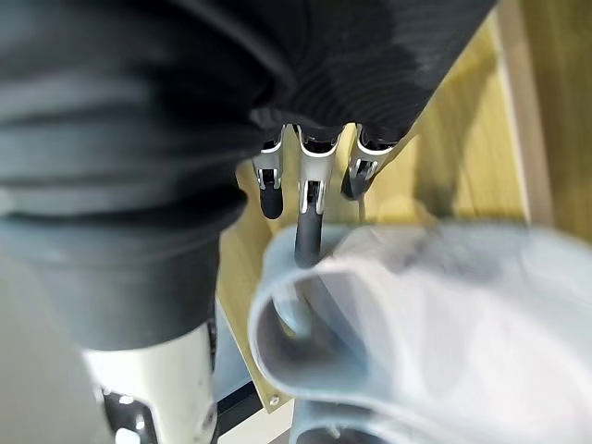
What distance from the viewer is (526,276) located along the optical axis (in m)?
0.086

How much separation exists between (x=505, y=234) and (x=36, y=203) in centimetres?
11.9

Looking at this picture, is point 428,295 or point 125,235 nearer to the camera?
point 125,235

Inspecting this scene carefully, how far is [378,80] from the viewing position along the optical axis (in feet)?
0.194

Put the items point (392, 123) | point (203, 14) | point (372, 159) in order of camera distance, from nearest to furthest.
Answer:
1. point (203, 14)
2. point (392, 123)
3. point (372, 159)

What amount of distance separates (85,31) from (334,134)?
7.4 cm

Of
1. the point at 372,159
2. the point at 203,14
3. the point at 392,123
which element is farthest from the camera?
the point at 372,159

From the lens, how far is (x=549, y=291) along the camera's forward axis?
82 mm

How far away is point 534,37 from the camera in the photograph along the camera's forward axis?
8.1 centimetres

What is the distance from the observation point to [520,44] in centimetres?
7.7

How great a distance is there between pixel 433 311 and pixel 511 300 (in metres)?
0.024

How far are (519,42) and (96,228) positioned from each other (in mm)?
112

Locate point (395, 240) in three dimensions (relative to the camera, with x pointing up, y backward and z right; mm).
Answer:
(-4, -118, 45)

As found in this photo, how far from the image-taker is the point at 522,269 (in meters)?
0.087

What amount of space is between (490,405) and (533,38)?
11.6cm

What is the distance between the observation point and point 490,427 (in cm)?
9.4

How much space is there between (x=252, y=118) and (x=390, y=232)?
0.089 m

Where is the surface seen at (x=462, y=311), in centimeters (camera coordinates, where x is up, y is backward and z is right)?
(-2.7, -9.4, 5.9)

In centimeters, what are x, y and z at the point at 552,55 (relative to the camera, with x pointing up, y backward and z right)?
(5.7, -8.7, 8.5)

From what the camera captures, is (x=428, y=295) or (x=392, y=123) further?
(x=428, y=295)

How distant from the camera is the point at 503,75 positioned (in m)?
0.074

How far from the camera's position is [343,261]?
0.442ft
